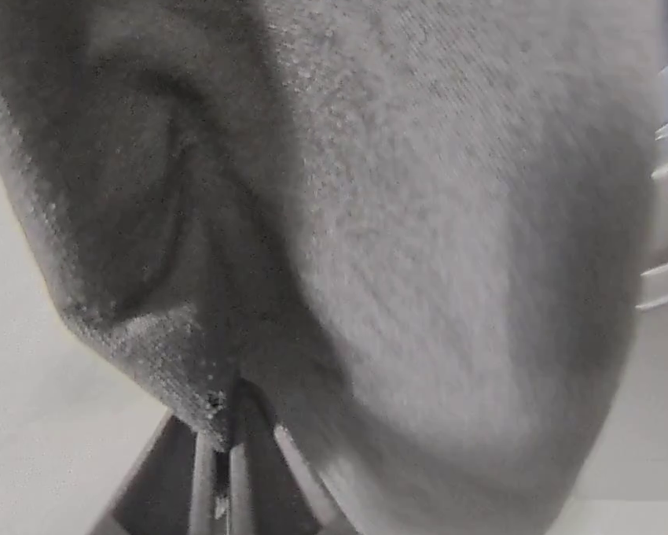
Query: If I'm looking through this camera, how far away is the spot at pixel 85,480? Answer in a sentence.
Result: Seen from the camera, the spot at pixel 85,480 lies at a depth of 0.373 m.
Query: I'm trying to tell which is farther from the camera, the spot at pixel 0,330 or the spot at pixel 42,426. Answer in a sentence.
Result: Between the spot at pixel 0,330 and the spot at pixel 42,426, the more distant from the lens is the spot at pixel 0,330.
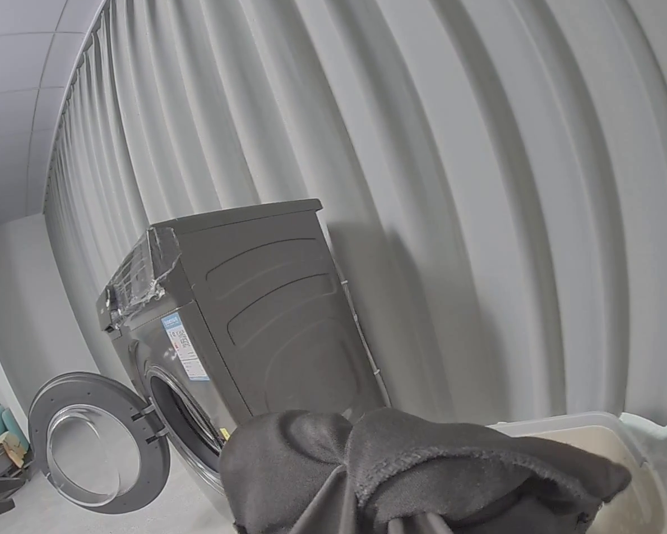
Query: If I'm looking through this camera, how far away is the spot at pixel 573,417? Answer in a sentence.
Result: Seen from the camera, the spot at pixel 573,417 lies at a depth of 0.333 m.
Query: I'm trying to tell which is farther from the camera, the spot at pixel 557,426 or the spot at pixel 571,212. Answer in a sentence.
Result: Between the spot at pixel 557,426 and the spot at pixel 571,212, the more distant from the lens is the spot at pixel 571,212.
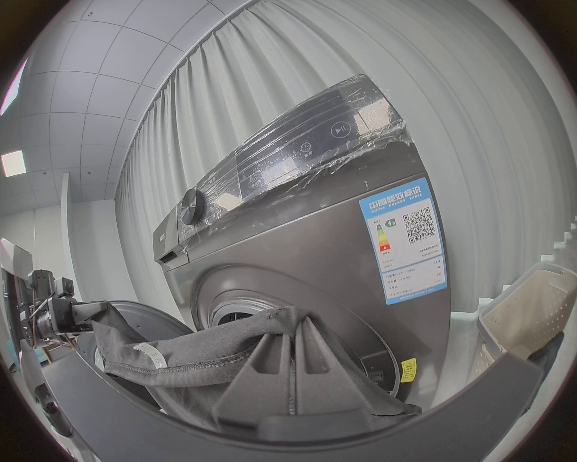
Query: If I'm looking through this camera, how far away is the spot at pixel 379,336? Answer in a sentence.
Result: Seen from the camera, the spot at pixel 379,336 lies at a depth of 0.145 m.
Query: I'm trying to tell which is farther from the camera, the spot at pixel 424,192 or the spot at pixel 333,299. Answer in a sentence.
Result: Between the spot at pixel 424,192 and the spot at pixel 333,299, the more distant from the lens is the spot at pixel 333,299.
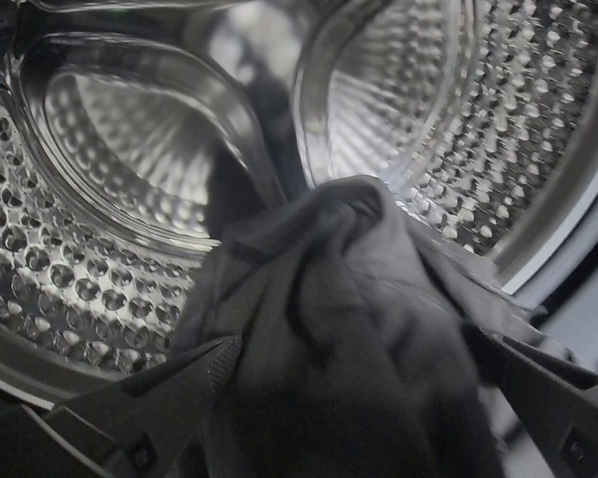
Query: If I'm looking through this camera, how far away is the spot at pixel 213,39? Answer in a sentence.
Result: Seen from the camera, the spot at pixel 213,39 lies at a depth of 0.159 m.
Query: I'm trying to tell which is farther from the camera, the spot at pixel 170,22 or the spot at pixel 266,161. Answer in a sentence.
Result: Between the spot at pixel 170,22 and the spot at pixel 266,161, the more distant from the lens is the spot at pixel 266,161.
